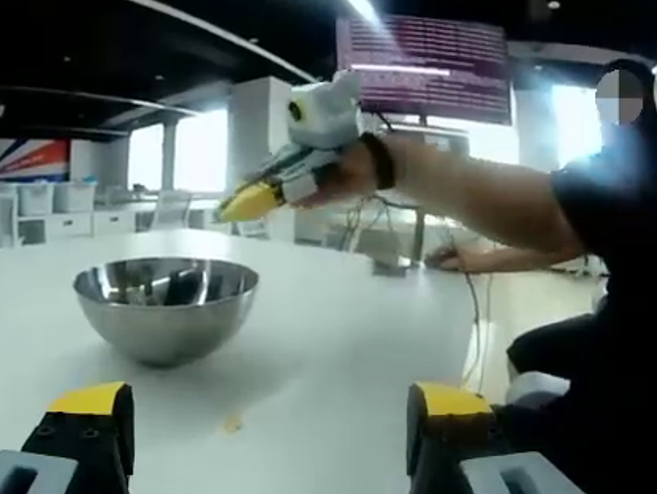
How far are the bowl seen at [167, 309] and the spot at pixel [53, 220] from each other? -> 236 cm
What's the depth of the bowl seen at [167, 309] in this frame? -> 24 cm
Depth to the spot at pixel [38, 317], please. -> 33 cm
